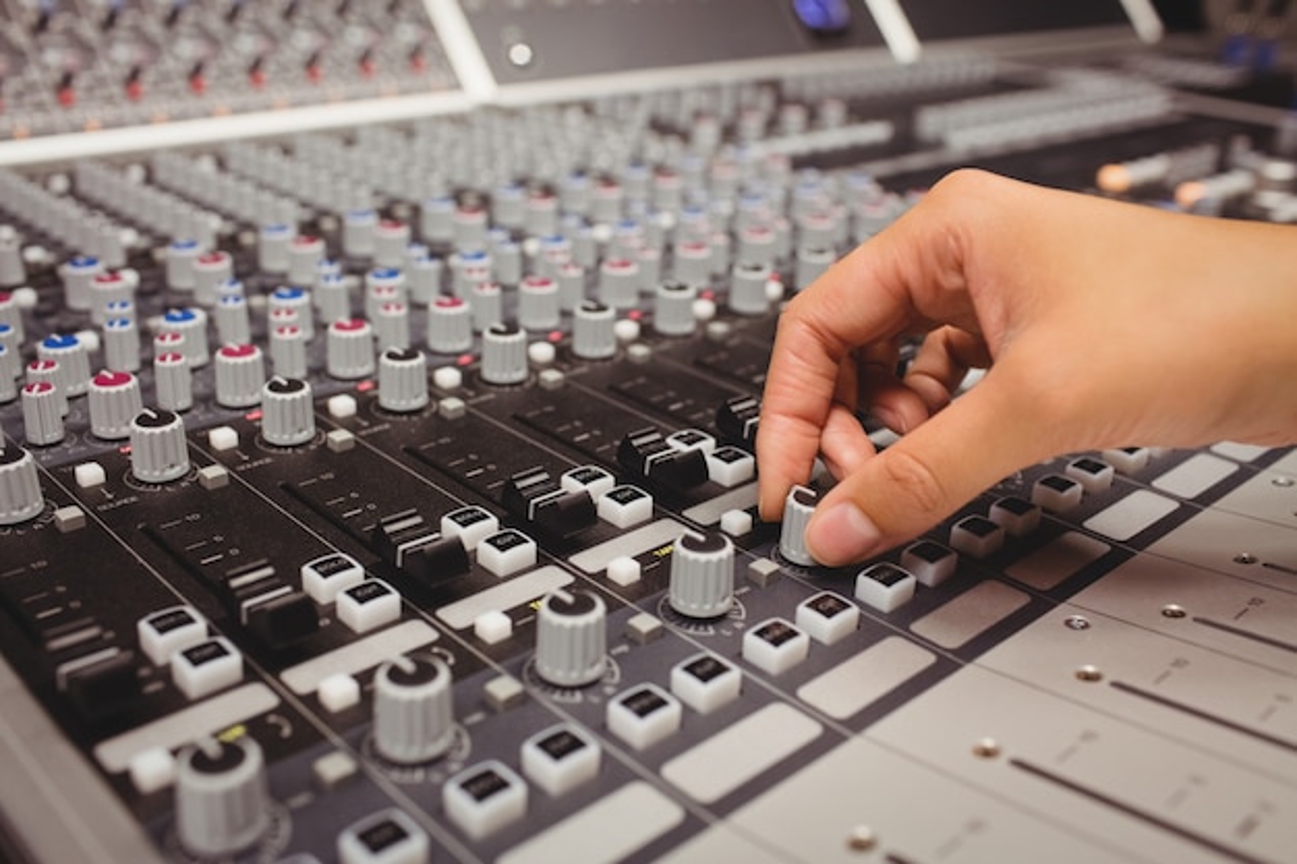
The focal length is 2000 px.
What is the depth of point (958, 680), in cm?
35.7
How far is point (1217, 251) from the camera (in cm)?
37.9
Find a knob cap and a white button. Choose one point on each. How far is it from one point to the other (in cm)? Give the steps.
Knob cap: pixel (413, 709), depth ≈ 32.3 cm
White button: pixel (483, 798), depth ≈ 31.0 cm
Gap across the image ≈ 1.7 cm
Depth gap = 32.3 − 31.0 = 1.3 cm
Distance = √(gap across the image² + depth gap²) = √(1.7² + 1.3²) = 2.1 cm
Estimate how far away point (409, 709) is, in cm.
32.3
